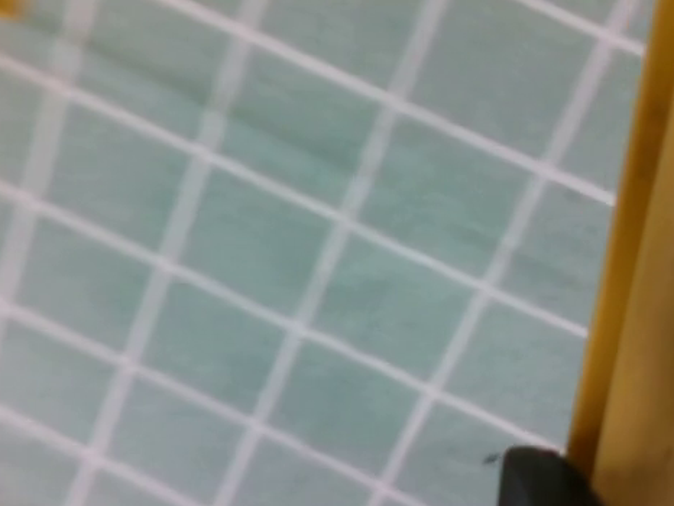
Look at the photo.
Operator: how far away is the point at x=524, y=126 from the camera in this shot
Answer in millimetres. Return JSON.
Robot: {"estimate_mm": 261}
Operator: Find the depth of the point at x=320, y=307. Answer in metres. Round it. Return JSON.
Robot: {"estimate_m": 0.28}
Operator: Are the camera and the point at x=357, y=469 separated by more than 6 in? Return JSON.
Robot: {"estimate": true}
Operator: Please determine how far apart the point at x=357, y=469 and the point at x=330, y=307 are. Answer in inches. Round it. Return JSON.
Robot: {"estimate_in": 2}
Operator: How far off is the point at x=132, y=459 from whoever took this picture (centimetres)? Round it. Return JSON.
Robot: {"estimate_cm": 31}
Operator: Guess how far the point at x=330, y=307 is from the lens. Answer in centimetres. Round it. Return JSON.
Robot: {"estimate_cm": 28}
